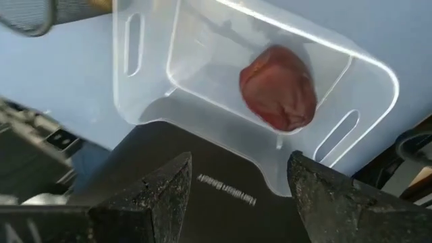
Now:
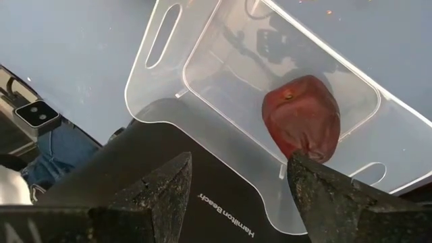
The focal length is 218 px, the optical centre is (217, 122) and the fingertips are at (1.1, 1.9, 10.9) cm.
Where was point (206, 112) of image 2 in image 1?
[196, 103]
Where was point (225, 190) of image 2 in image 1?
[224, 168]
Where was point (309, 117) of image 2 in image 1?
[277, 84]
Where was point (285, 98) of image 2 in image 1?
[253, 72]
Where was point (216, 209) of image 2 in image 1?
[215, 187]
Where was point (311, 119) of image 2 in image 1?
[279, 85]
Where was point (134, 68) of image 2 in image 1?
[118, 79]
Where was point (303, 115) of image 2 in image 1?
[271, 83]
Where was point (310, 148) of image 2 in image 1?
[287, 113]
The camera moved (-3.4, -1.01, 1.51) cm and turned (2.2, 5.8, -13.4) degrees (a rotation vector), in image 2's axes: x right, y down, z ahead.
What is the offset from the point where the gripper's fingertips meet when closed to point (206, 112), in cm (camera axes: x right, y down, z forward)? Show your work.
In image 1: (196, 103)
Lens distortion: small
Corrected for the turn = (196, 103) rotated by (-2.2, -5.8, 13.4) degrees = (178, 104)
Disparity in x = 178 - 206 = -28 px
Pixels from centre = 178 - 217 = -39 px
Depth = (focal length · move right - pixels from centre · move ahead) / disparity = (218 · (-3.4) - (-39) · 1.51) / (-28) = (-741.2 - (-58.89)) / (-28) = -682.31 / (-28) = 24.4 cm
Right of the camera = (x - centre x) · depth / focal length = (206 - 217) · 24.4 / 218 = -1.2 cm
Down from the camera = (y - centre y) · depth / focal length = (112 - 122) · 24.4 / 218 = -1.1 cm
From the fingertips = (right, down, depth) - fingertips = (-1.2, -1.1, 24.4) - (1.1, 1.9, 10.9) = (-2.3, -3.0, 13.5) cm
Between the fingers? no
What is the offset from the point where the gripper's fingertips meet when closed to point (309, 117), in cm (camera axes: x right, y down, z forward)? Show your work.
In image 1: (277, 84)
Lens distortion: small
Corrected for the turn = (277, 84) rotated by (-2.2, -5.8, 13.4) degrees = (260, 105)
Disparity in x = 260 - 309 = -49 px
Pixels from centre = 260 - 217 = 43 px
Depth = (focal length · move right - pixels from centre · move ahead) / disparity = (218 · (-3.4) - 43 · 1.51) / (-49) = (-741.2 - 64.93) / (-49) = -806.13 / (-49) = 16.5 cm
Right of the camera = (x - centre x) · depth / focal length = (309 - 217) · 16.5 / 218 = 7.0 cm
Down from the camera = (y - centre y) · depth / focal length = (117 - 122) · 16.5 / 218 = -0.4 cm
From the fingertips = (right, down, depth) - fingertips = (7.0, -0.4, 16.5) - (1.1, 1.9, 10.9) = (5.9, -2.3, 5.6) cm
Between the fingers? no
